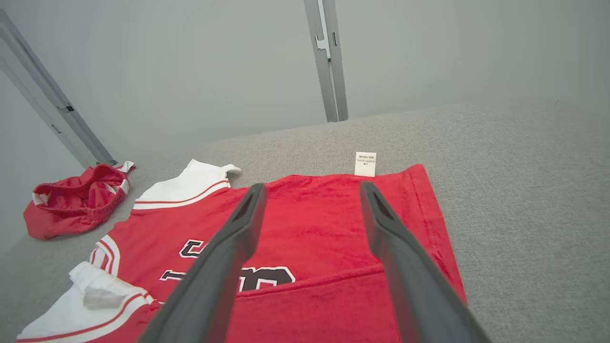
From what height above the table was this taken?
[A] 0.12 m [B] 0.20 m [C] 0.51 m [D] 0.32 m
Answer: B
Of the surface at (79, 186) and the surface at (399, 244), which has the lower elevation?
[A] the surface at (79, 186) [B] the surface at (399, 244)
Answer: A
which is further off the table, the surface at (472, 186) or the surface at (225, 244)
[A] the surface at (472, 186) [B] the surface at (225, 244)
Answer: B
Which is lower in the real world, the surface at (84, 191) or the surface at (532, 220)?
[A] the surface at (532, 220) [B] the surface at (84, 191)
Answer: A
